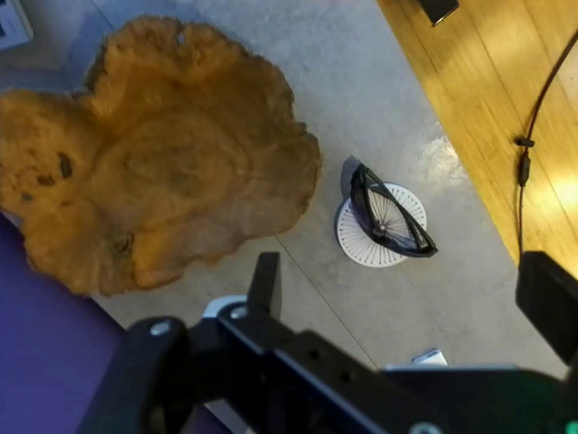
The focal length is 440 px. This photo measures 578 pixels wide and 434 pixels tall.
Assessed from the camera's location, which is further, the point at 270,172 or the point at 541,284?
the point at 270,172

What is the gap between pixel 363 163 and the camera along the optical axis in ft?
1.611

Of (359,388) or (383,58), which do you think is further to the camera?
(383,58)

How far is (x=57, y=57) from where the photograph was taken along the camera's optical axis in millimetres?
447

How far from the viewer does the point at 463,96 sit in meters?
1.298

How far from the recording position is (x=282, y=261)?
0.522 metres

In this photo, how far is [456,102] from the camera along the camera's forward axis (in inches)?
51.37

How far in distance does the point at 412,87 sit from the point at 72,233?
0.400m

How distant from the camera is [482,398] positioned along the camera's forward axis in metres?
0.085

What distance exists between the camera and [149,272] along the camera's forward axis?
0.504 meters

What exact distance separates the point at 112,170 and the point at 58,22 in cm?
14.6

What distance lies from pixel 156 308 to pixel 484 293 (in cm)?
40.4

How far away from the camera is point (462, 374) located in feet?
0.302

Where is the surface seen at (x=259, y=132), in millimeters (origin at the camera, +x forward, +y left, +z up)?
(465, 31, 88)

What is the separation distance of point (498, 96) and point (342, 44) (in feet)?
3.417

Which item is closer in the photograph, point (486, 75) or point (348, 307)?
point (348, 307)

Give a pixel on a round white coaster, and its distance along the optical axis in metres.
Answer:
(358, 242), 0.510 metres

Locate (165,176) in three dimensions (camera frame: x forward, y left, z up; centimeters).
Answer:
(48.8, 13.3, 4.3)
